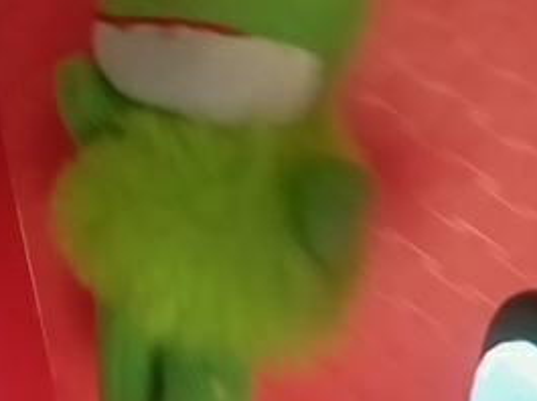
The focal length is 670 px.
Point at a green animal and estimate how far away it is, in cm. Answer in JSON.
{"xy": [219, 195], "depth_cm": 8.2}
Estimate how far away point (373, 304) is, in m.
0.118
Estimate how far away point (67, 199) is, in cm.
9.0
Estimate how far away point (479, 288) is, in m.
0.118
